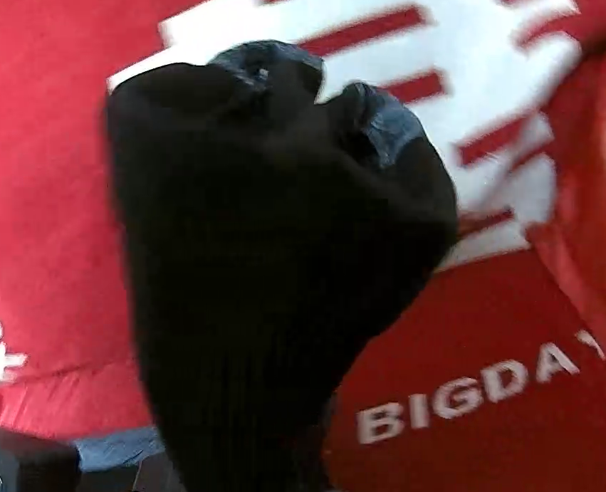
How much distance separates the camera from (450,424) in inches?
10.47

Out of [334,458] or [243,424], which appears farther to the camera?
[334,458]

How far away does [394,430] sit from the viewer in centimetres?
27.4

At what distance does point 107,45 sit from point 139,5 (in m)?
0.039

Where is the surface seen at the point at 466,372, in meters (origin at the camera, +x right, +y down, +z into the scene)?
(0.120, 0.086, 0.291)

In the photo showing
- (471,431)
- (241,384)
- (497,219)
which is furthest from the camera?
(497,219)

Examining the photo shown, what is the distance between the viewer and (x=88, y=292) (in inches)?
13.69

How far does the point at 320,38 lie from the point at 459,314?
0.749 feet

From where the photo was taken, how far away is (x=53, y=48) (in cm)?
27.4

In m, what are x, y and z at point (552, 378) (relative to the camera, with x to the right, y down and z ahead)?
(0.181, 0.085, 0.265)

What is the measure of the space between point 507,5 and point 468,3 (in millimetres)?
33

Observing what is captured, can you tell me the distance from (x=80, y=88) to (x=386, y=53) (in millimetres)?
223

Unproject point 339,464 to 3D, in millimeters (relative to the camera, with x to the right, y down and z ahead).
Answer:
(28, 144, 267)

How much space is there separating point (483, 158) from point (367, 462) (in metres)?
0.234

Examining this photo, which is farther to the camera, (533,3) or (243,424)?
(533,3)

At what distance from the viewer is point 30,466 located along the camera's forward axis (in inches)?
4.66

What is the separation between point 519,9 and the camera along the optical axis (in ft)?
0.860

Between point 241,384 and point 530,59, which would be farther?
point 530,59

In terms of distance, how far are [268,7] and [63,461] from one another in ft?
0.943

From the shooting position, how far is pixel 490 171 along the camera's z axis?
31.7cm

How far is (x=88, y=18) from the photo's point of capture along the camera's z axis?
267mm

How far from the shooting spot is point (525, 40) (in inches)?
10.72

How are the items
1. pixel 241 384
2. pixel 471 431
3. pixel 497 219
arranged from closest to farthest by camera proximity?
1. pixel 241 384
2. pixel 471 431
3. pixel 497 219
